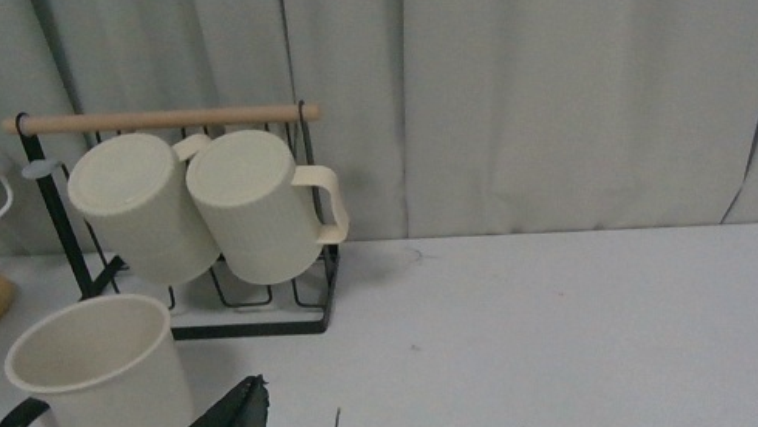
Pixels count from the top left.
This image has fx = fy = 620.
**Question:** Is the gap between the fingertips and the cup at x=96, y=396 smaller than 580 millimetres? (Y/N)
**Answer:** Y

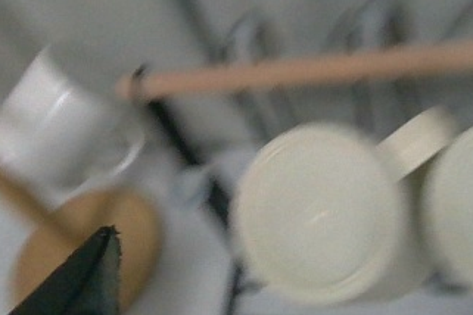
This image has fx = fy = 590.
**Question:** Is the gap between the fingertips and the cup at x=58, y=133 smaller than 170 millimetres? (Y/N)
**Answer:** N

